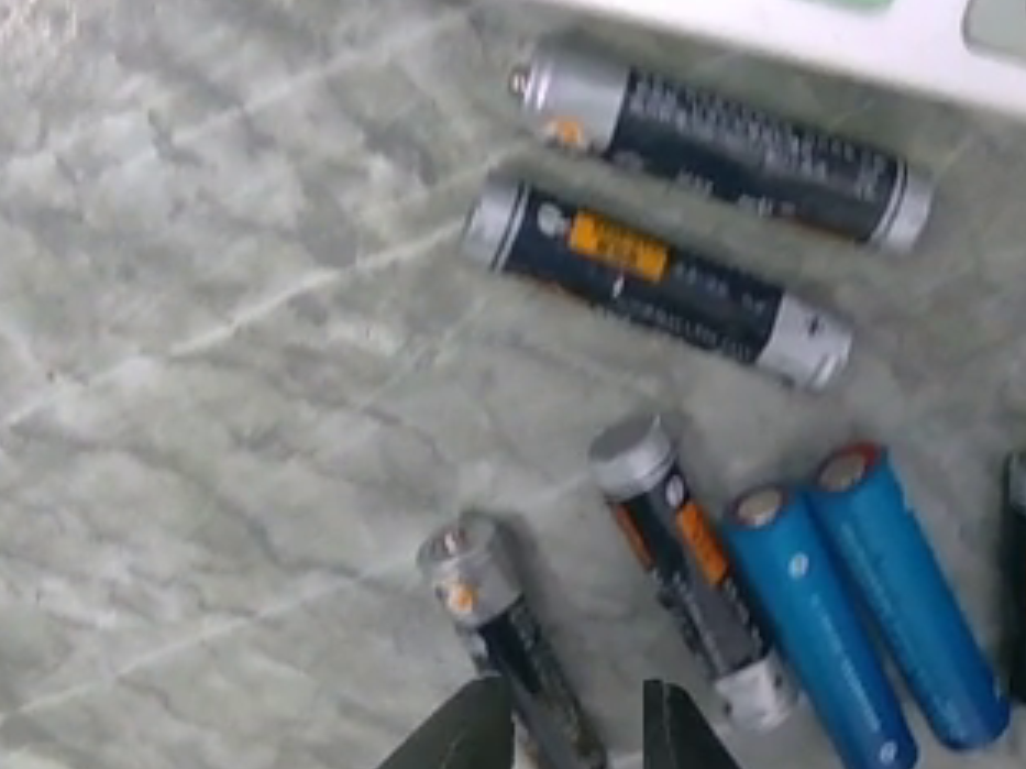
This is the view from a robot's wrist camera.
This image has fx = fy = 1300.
1. Would the batteries sit on the right once the photo is rotated through 180 degrees?
[A] yes
[B] no
B
2. If you kept only the pixel columns with index below width / 2, would the batteries still be visible?
[A] no
[B] yes
A
